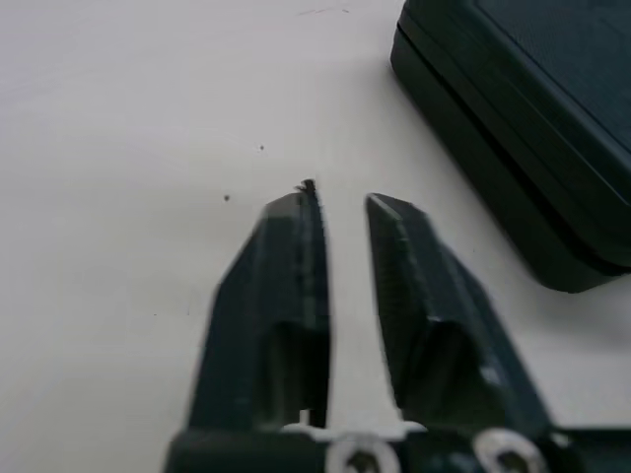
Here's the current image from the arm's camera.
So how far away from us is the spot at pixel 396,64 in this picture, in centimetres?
25.9 centimetres

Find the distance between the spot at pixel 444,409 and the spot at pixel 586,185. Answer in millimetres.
129 millimetres

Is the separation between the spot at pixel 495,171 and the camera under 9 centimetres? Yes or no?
no

